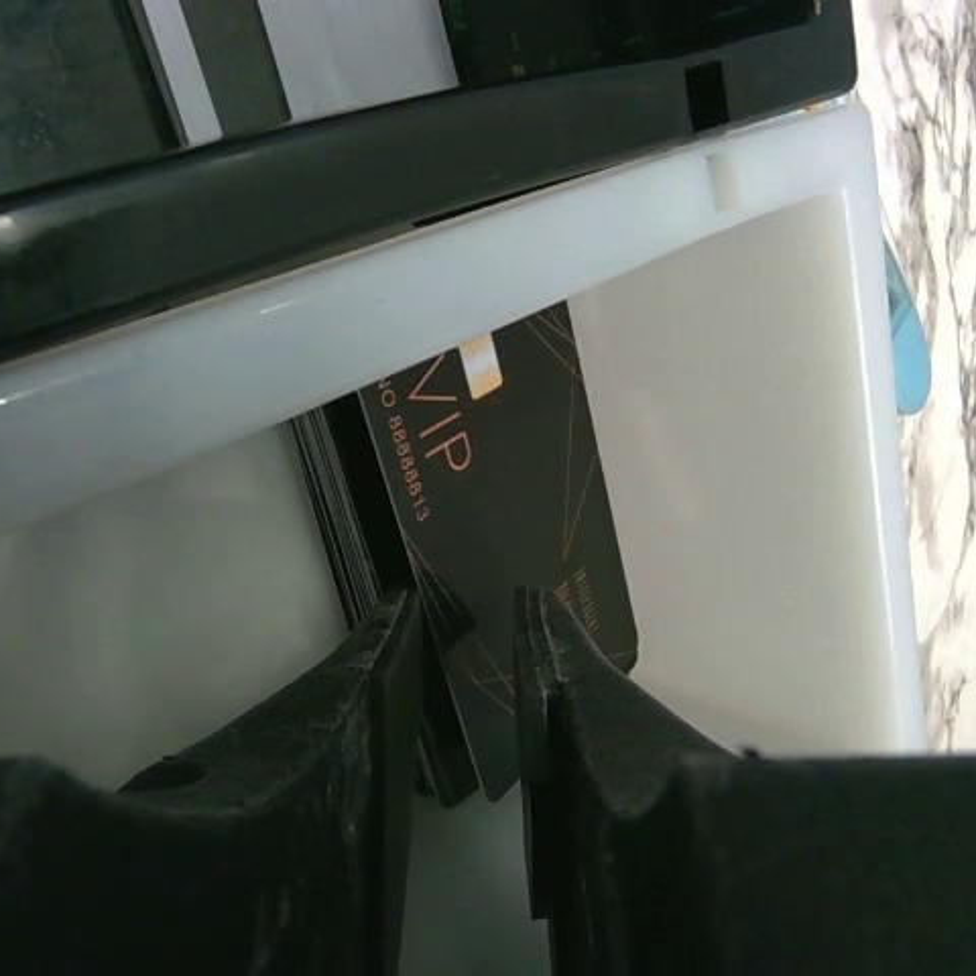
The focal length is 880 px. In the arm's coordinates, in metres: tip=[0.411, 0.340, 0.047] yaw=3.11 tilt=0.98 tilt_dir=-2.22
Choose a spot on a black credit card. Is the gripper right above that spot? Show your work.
Black credit card: at (517, 491)
Spot straight below the gripper: (441, 593)
Error right in the image ≈ 0.017 m
Error up in the image ≈ 0.017 m
Image right, in the arm's axes = (cos(yaw), sin(yaw)) = (cos(3.11), sin(3.11)) = (-1.000, 0.032)
Image up, in the arm's axes = (-sin(yaw), cos(yaw)) = (-0.032, -1.000)
Move = error right × image right + error up × image up = 0.017 × (-1.000, 0.032) + 0.017 × (-0.032, -1.000) = (-0.018, -0.016) m
New position = tip + move = (0.411, 0.340) + (-0.018, -0.016) = (0.393, 0.324) m
Length of the move = √((-0.018)² + (-0.016)²) = 0.024 m
Lined up (within 0.02 m)? 0.024 ≥ 0.02, so no
